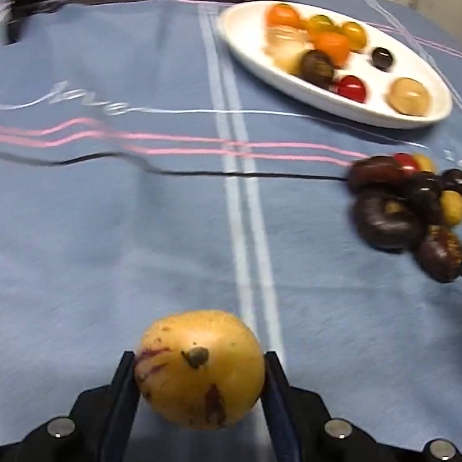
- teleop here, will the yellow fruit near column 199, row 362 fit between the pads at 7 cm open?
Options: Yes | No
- Yes
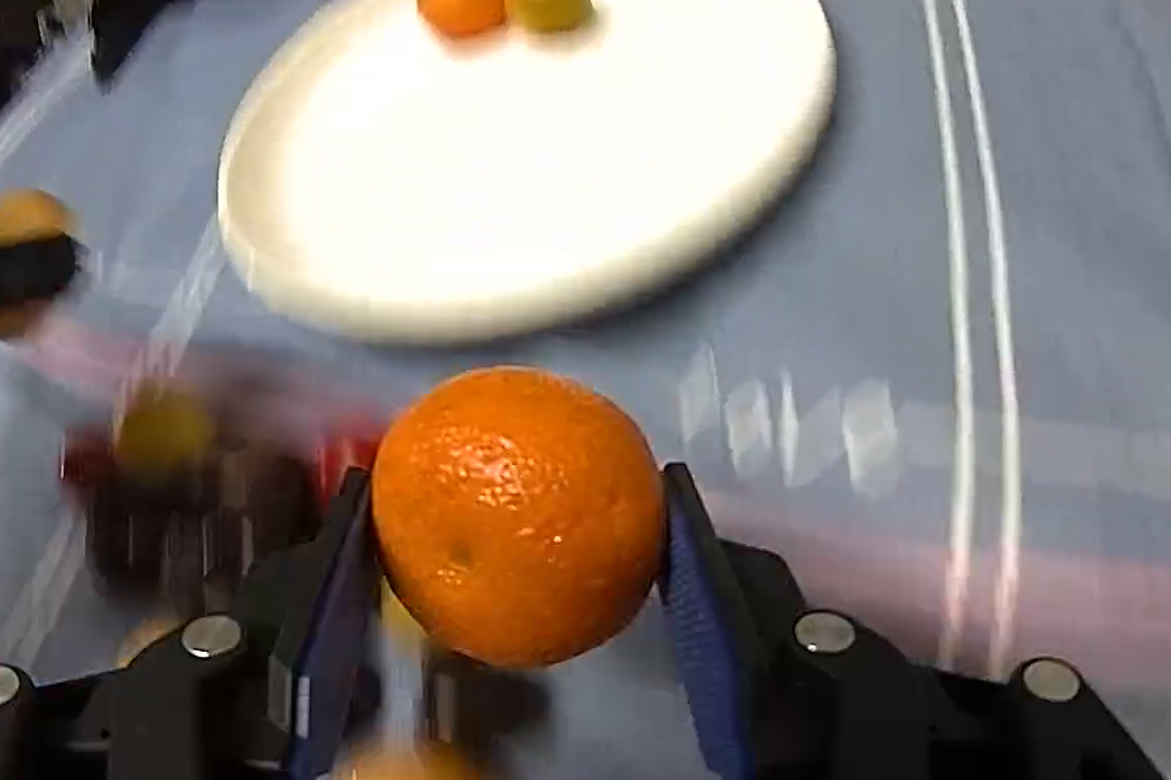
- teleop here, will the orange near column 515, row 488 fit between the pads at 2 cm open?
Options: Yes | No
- No
